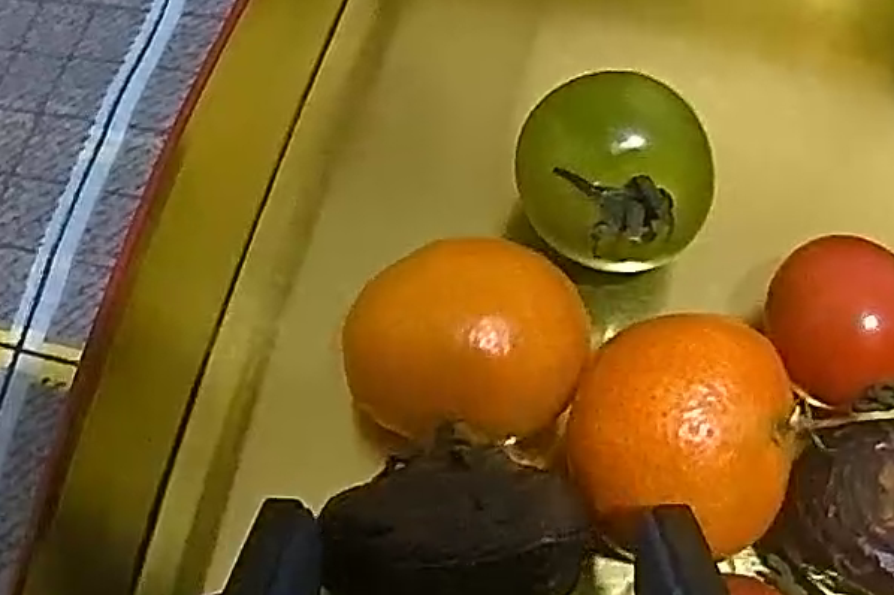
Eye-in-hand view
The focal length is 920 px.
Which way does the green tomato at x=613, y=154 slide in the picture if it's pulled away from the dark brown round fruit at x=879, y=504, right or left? left
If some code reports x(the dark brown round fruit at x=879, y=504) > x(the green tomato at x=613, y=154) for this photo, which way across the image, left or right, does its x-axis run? right
